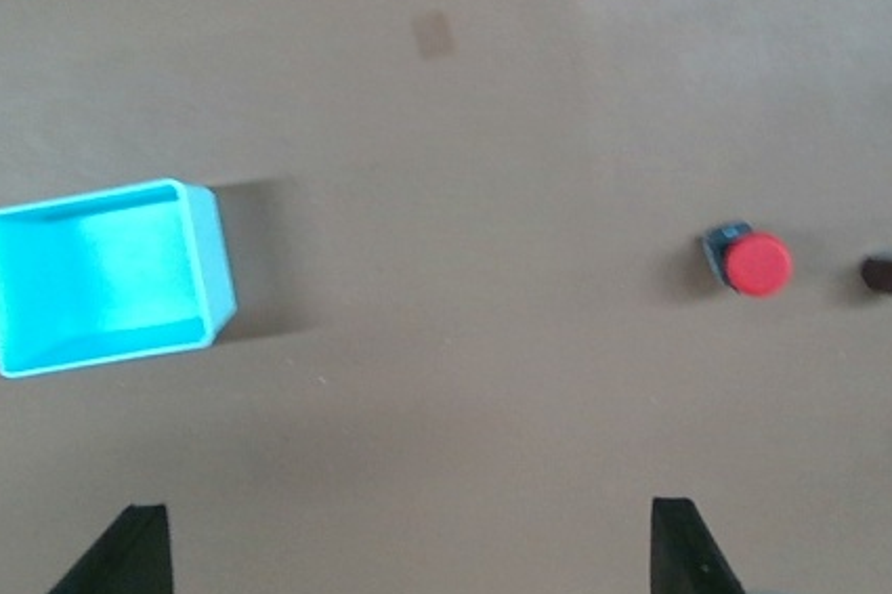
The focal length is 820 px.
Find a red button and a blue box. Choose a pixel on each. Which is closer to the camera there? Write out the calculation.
Red button: pixel (760, 265), depth ≈ 48.6 cm
Blue box: pixel (112, 276), depth ≈ 58.3 cm
Depths: 48.6 < 58.3
Closer: red button
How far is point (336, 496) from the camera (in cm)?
58.8
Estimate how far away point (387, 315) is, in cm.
57.6
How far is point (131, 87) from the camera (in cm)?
57.2
